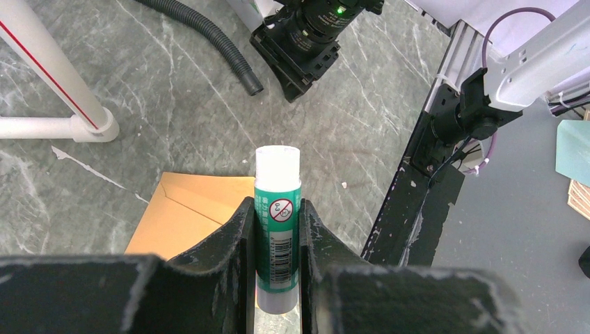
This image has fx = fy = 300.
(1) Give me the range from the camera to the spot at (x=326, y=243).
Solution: 0.089 meters
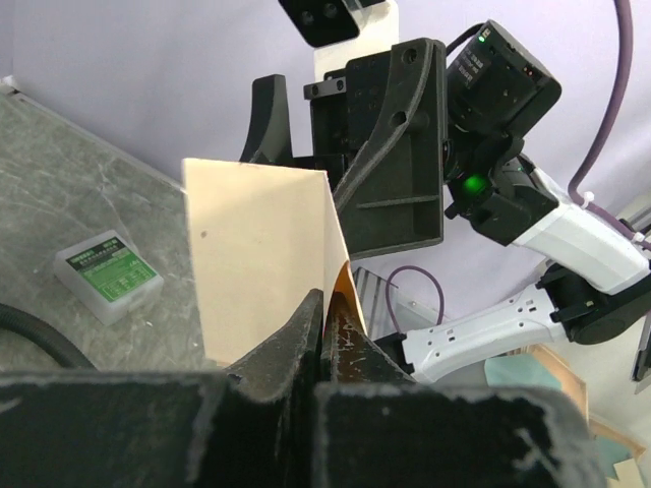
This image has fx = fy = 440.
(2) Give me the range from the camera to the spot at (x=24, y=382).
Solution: 0.036 meters
